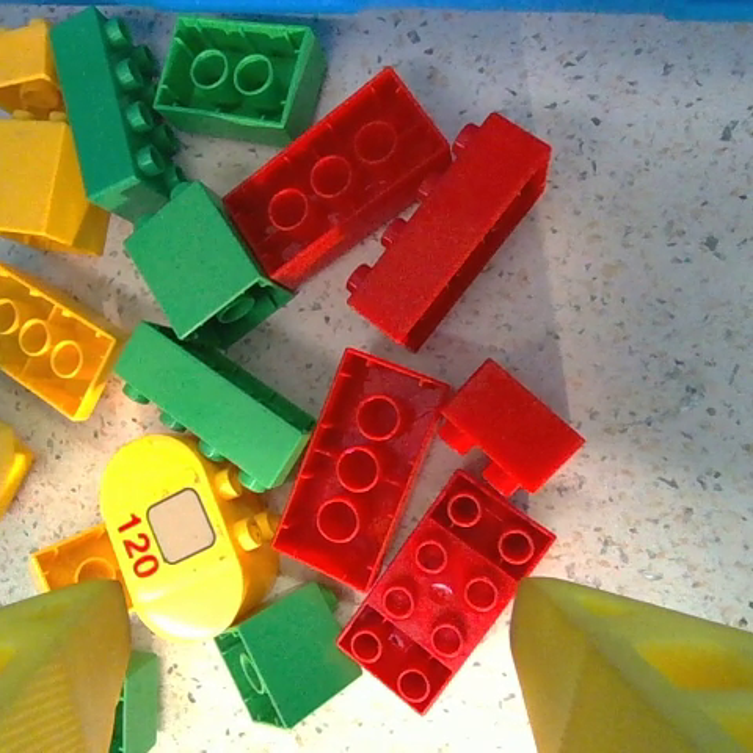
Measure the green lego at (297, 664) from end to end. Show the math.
Physical size ≈ 3.2 cm
Edges: (266, 604), (318, 706)
Size in the image = √((318 − 266)² + (706 − 604)²) = 114 px
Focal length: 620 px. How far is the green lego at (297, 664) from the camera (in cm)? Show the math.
Depth = focal length × physical size / size in the image = 620 × 3.2 / 114 = 17.4 cm
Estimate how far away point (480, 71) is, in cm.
19.2
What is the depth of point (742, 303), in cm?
16.8
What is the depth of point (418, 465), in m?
0.170
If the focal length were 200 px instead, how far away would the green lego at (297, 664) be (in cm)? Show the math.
Depth = focal length × physical size / size in the image = 200 × 3.2 / 114 = 5.6 cm
